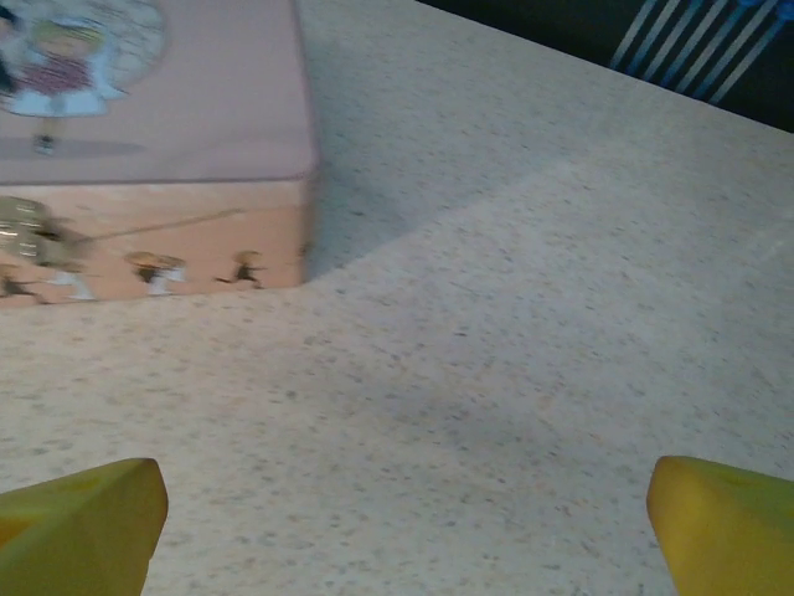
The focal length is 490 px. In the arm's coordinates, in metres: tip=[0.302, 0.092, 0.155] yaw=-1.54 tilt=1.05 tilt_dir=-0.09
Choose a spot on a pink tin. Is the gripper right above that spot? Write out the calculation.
Pink tin: pixel (149, 126)
Going straight down, the gripper lands at: (338, 560)
Gap right in the picture ≈ -0.098 m
Gap up in the picture ≈ 0.156 m
Picture right, in the arm's axes = (cos(yaw), sin(yaw)) = (cos(-1.54), sin(-1.54)) = (0.031, -1.000)
Picture up, in the arm's axes = (-sin(yaw), cos(yaw)) = (1.000, 0.031)
Move = gap right × picture right + gap up × picture up = -0.098 × (0.031, -1.000) + 0.156 × (1.000, 0.031) = (0.153, 0.103) m
New position = tip + move = (0.302, 0.092) + (0.153, 0.103) = (0.455, 0.195) m
Length of the move = √(0.153² + 0.103²) = 0.184 m
Lined up (within 0.02 m)? 0.184 ≥ 0.02, so no
